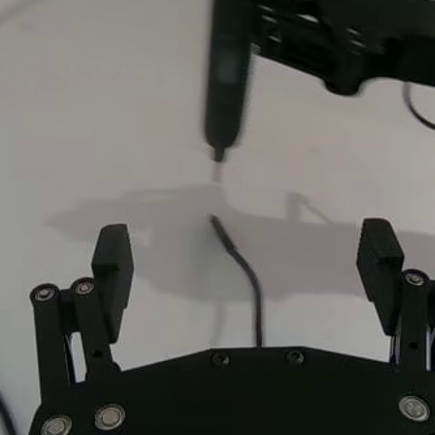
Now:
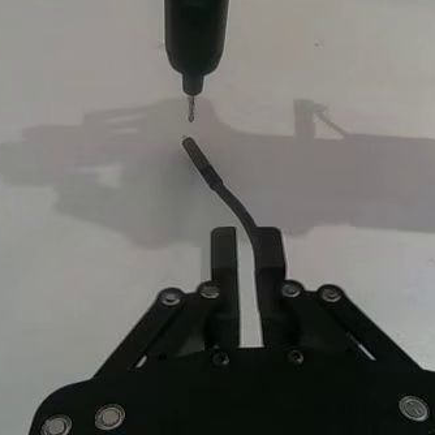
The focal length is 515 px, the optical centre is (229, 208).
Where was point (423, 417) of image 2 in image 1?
on the gripper
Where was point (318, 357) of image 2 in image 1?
on the gripper
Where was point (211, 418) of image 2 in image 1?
on the gripper
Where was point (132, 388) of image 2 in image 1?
on the gripper
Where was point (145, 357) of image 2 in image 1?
on the gripper
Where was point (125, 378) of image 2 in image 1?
on the gripper
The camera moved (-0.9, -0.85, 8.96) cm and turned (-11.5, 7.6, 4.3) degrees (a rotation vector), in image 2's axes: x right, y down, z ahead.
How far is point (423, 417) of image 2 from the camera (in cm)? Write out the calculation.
In image 1: it moves with the camera, so can't triangulate
Depth ≈ 10.3 cm
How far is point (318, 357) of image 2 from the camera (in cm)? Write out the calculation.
In image 1: it moves with the camera, so can't triangulate
Depth ≈ 11.7 cm
